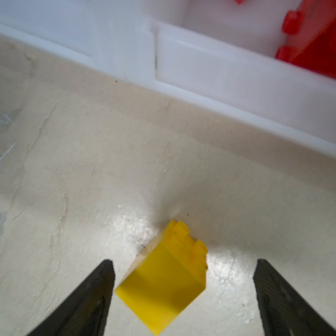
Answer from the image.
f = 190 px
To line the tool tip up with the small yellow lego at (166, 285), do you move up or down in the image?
Down
